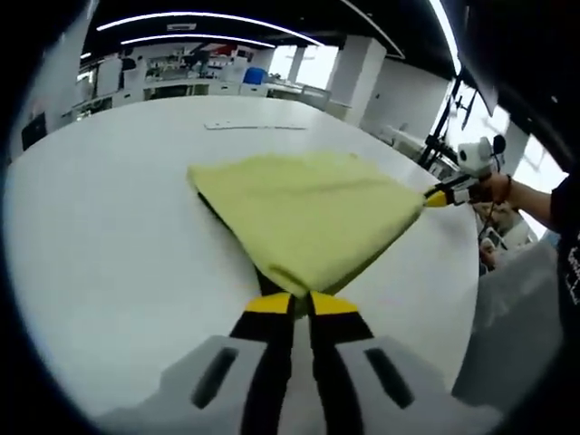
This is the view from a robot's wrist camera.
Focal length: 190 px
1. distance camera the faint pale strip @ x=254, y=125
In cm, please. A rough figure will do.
Roughly 46 centimeters.
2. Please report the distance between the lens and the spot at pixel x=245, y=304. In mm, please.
It's 127 millimeters away.
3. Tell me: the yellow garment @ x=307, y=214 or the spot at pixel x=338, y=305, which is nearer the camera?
The spot at pixel x=338, y=305, by the look of it.
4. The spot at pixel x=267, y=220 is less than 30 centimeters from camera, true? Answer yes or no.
yes
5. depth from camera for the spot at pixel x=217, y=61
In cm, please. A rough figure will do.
393 centimeters, roughly.
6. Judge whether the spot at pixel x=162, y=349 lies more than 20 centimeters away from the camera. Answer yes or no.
no
